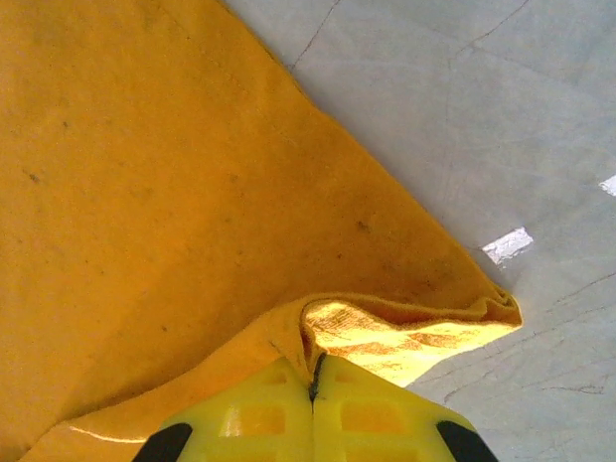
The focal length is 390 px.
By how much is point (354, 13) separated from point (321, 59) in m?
0.014

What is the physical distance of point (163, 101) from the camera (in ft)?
0.418

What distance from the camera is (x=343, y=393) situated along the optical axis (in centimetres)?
7.4

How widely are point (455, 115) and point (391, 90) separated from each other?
19 mm

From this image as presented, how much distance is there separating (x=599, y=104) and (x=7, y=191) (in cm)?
21.3

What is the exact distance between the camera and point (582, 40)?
0.095 metres

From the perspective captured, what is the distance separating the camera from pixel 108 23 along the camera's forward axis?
0.118 metres

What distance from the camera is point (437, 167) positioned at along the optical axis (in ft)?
0.391

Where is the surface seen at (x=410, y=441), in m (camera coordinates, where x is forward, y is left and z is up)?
(0.062, -0.017, -0.034)

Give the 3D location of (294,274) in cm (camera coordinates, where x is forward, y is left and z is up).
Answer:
(14.8, 0.5, -1.7)

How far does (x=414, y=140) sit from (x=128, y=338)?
164mm

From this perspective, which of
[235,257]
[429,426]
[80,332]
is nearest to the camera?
[429,426]

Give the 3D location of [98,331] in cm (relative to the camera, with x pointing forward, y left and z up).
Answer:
(19.5, 10.6, -5.1)

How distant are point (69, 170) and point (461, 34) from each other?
0.474 ft

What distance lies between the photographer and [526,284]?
133 millimetres

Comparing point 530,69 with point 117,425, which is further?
point 117,425

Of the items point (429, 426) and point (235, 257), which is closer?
point (429, 426)

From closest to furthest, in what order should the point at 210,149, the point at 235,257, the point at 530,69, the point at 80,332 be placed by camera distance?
the point at 530,69 < the point at 210,149 < the point at 235,257 < the point at 80,332

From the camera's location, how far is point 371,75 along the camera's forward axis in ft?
0.360

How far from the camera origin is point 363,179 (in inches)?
4.93

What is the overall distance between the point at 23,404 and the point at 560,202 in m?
0.306

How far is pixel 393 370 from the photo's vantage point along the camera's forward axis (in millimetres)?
137

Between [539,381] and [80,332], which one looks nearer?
[539,381]
